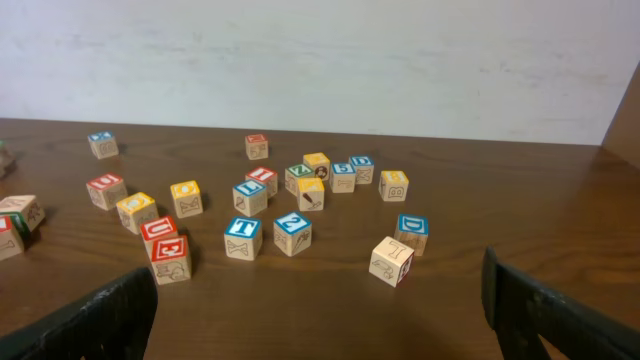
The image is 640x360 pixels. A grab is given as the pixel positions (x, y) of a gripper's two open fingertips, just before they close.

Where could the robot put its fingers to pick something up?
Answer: [[273, 256], [315, 228]]

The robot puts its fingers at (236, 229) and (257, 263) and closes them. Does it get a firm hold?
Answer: Yes

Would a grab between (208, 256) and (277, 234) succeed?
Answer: No

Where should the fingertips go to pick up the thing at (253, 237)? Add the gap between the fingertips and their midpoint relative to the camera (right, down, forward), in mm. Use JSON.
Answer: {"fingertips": [[221, 240], [270, 250]], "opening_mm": 54, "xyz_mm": [-74, 70, 339]}

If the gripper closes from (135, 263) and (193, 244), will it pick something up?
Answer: Yes

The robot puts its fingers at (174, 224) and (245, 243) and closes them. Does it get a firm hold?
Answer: No

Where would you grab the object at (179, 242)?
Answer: [[138, 266], [197, 245]]

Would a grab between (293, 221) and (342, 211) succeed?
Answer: No

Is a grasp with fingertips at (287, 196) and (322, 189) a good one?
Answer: Yes

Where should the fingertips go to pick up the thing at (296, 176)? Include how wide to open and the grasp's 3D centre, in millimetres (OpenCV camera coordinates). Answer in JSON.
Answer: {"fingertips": [[283, 199], [326, 189]], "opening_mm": 62, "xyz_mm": [-14, 20, 426]}

